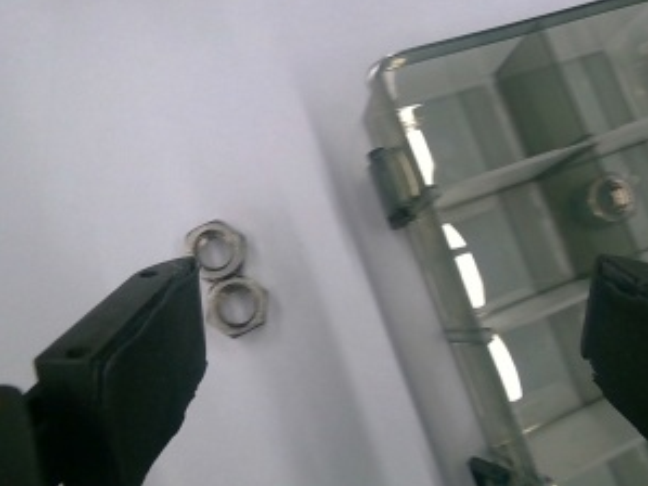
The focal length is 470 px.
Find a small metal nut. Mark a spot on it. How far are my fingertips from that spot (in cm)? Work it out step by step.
Where the fingertips would meet: at (387, 276), depth: about 11.2 cm
Small metal nut: at (215, 241), depth: about 17.9 cm
Forward = object depth - fingertip depth = 17.9 - 11.2 = 6.7 cm
Right of the fingertips: about -6.0 cm
Down from the fingertips: about -0.9 cm
Straight-line distance = sqrt(forward^2 + right^2 + down^2) = sqrt(6.7^2 + (-6.0)^2 + (-0.9)^2) = 9.0 cm
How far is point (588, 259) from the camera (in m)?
0.194
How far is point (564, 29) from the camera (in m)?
0.174
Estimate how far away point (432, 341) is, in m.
0.187
